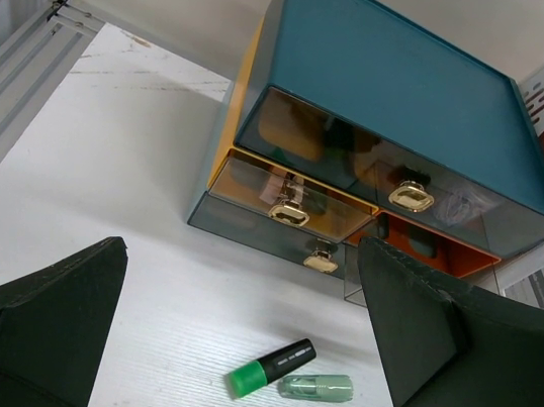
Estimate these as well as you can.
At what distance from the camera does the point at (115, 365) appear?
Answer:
35.9cm
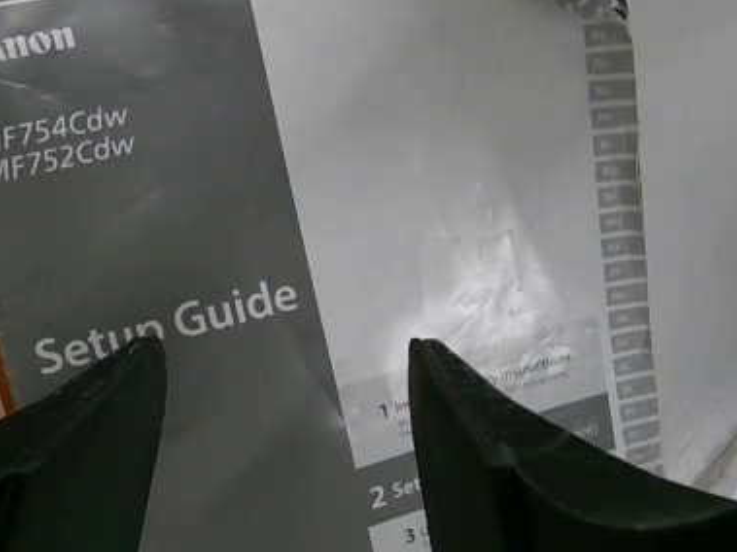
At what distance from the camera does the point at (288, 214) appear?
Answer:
20.8cm
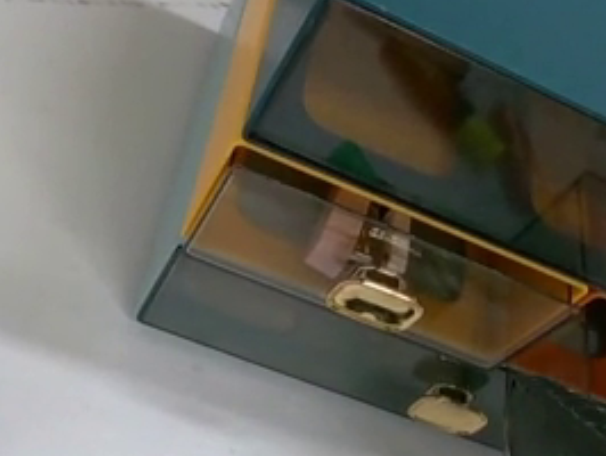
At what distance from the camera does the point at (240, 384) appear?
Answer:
45.7cm
